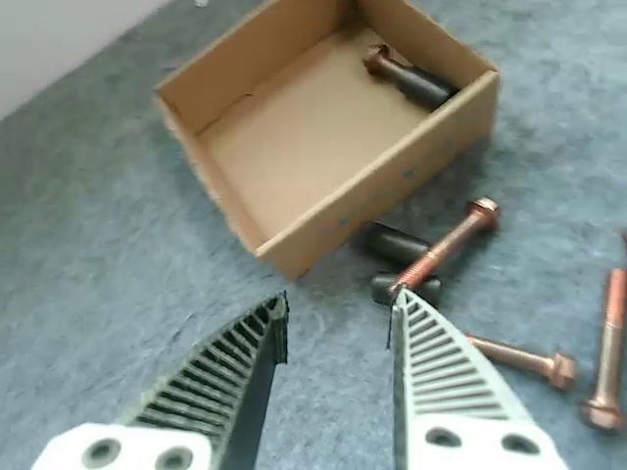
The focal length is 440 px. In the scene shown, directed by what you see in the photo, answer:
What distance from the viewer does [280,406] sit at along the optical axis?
247mm

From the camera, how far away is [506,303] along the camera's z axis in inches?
8.89

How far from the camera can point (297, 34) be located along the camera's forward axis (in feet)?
1.03

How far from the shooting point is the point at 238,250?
291 mm

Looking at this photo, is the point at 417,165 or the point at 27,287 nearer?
the point at 417,165

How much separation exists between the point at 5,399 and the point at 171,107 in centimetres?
24.1

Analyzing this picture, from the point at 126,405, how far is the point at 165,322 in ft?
0.18

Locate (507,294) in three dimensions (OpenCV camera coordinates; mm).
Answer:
(99, 31, 227)

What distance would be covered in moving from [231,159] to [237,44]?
7.6cm

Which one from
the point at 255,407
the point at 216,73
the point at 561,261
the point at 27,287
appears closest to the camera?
the point at 255,407

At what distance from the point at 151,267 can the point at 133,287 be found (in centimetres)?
1.8

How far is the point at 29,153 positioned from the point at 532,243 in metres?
0.41

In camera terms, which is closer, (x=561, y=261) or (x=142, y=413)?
(x=142, y=413)

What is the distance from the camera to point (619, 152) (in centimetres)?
23.2

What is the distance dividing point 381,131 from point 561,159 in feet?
0.34

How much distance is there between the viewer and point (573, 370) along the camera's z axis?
0.20 m

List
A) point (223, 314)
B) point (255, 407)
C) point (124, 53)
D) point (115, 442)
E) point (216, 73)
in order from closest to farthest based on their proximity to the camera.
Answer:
point (115, 442), point (255, 407), point (223, 314), point (216, 73), point (124, 53)

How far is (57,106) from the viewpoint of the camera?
0.41 meters

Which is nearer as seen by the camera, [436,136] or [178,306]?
[436,136]

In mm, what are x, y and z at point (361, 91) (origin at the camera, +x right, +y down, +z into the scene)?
(32, -96, 298)

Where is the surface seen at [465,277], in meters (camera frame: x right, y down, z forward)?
(0.081, 0.023, 0.237)

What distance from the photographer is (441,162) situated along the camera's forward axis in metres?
0.26

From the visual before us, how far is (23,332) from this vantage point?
1.089ft
